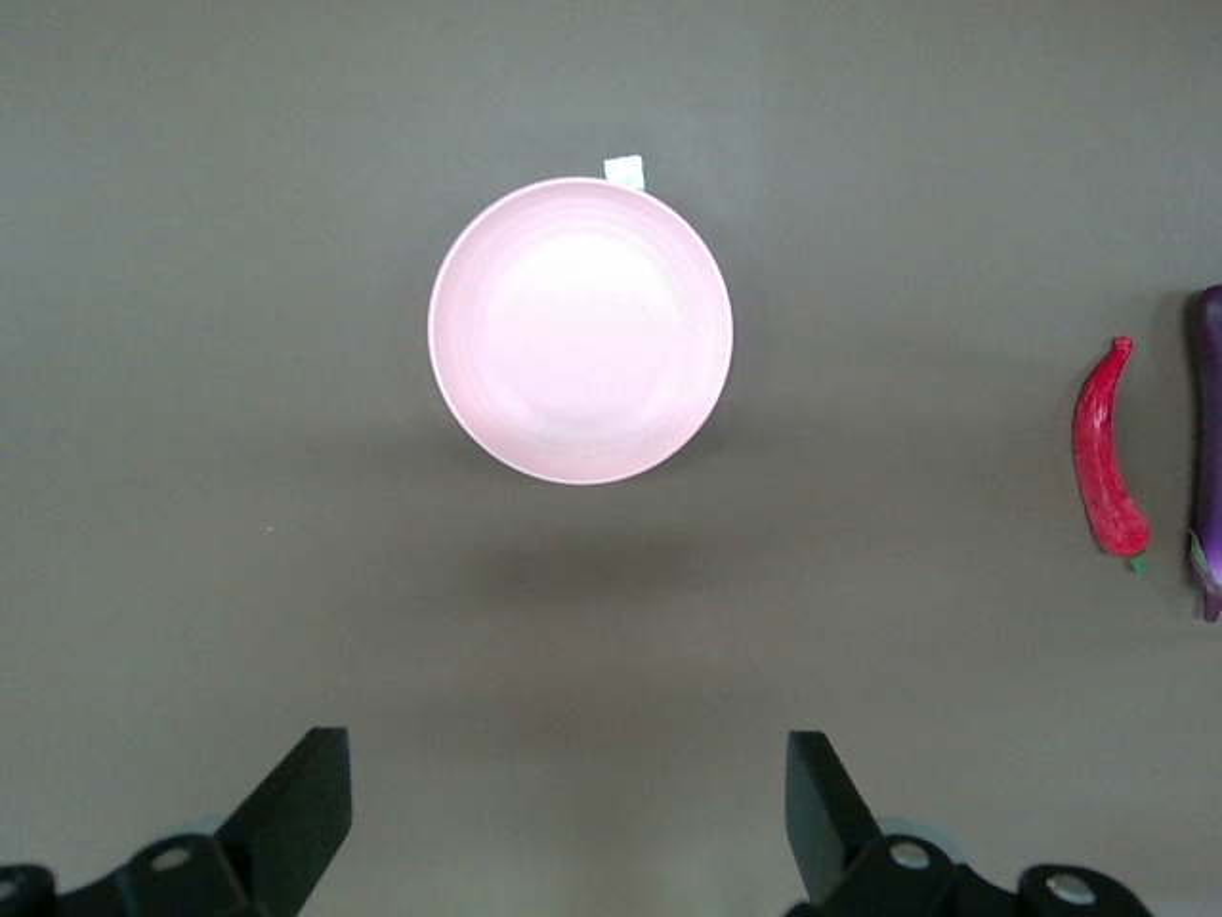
### Claim one: the small white tag at [625, 170] sits left of the red chili pepper at [1121, 533]. Claim two: the small white tag at [625, 170] sits right of the red chili pepper at [1121, 533]. Which claim is true, the second claim or the first claim?
The first claim

### If you widened the canvas to add room next to the small white tag at [625, 170] on the side away from the red chili pepper at [1121, 533], which edge would you extend, right or left?
Left

